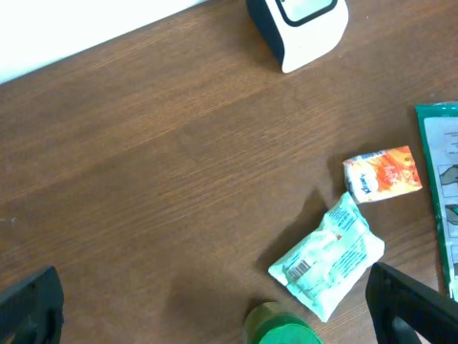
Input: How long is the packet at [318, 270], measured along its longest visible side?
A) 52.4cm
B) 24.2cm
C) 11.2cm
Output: C) 11.2cm
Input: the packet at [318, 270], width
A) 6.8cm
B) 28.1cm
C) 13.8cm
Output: A) 6.8cm
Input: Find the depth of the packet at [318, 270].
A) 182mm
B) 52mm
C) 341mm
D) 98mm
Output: C) 341mm
